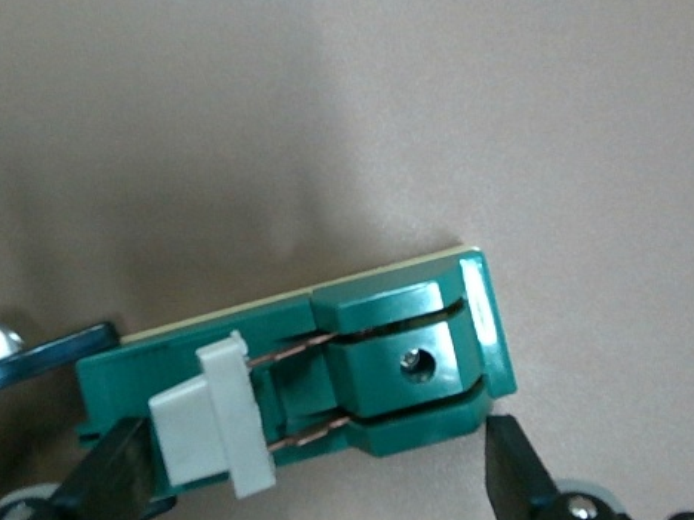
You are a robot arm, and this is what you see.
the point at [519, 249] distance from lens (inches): 8
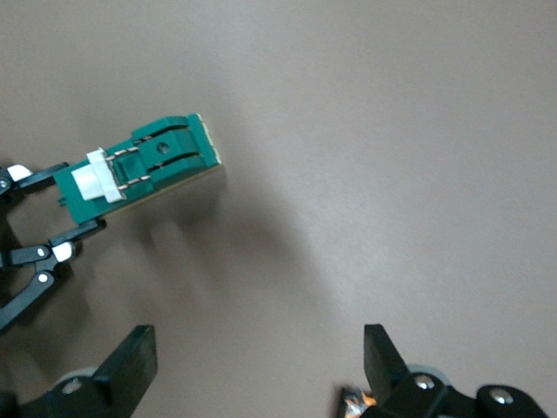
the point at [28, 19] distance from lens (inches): 12
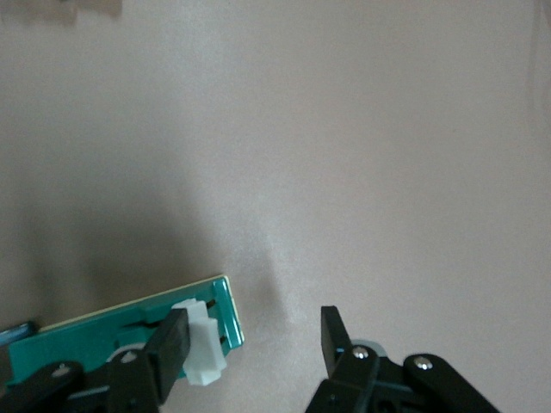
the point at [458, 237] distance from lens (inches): 11
